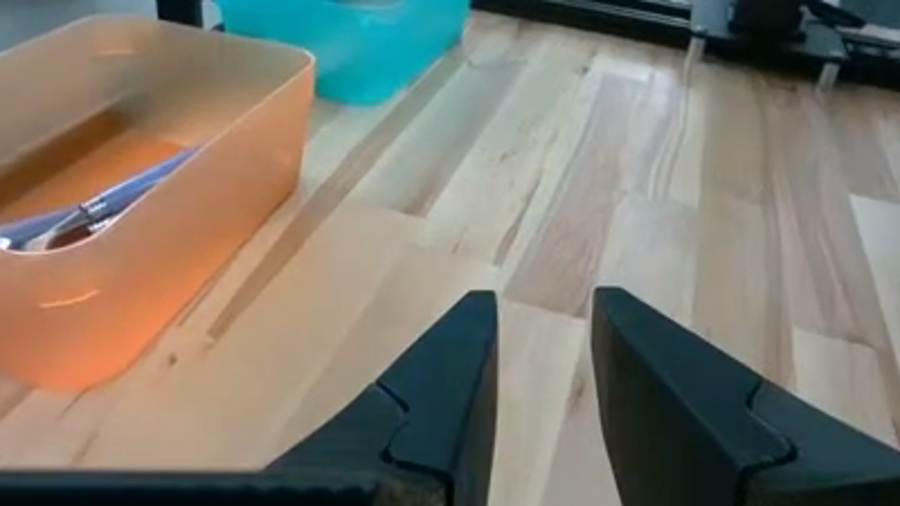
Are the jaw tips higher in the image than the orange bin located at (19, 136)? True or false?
False.
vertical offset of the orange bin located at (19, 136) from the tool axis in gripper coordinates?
Down by 3.4 cm.
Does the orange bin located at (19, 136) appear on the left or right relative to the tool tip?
left
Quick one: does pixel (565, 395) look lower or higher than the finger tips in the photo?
Lower.
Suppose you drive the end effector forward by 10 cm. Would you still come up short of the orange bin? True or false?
True.
